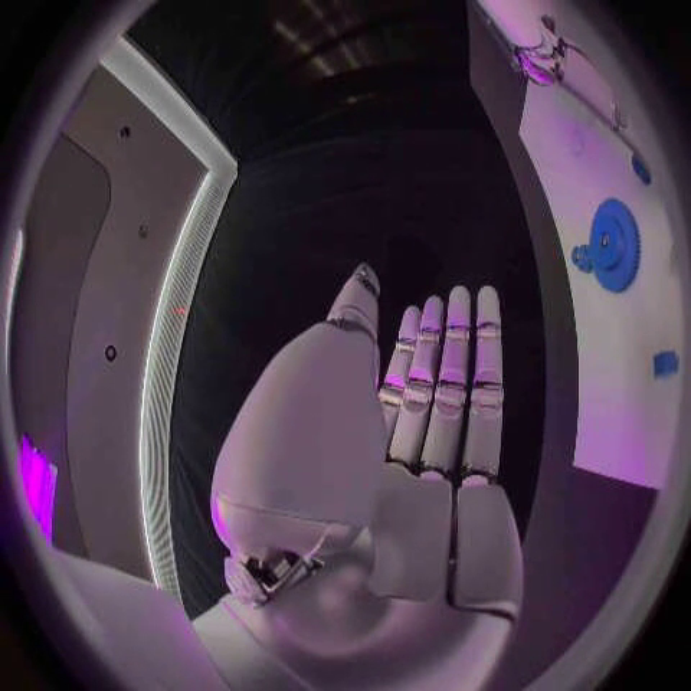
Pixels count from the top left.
**Question:** What's the distance from my viewpoint to the point at (259, 241) in cm? Leave out the unit.
**Answer:** 81.2

**Question:** What's the distance from my viewpoint to the point at (193, 245) in cm? Leave out the unit.
**Answer:** 93.9

**Question:** What's the distance from my viewpoint to the point at (215, 167) in cm? Leave out the unit.
**Answer:** 99.6

**Question:** What's the distance from my viewpoint to the point at (310, 281) in cm? Leave out the unit.
**Answer:** 65.6

**Question:** What's the distance from my viewpoint to the point at (292, 324) in cm? Leave out the unit.
**Answer:** 63.9

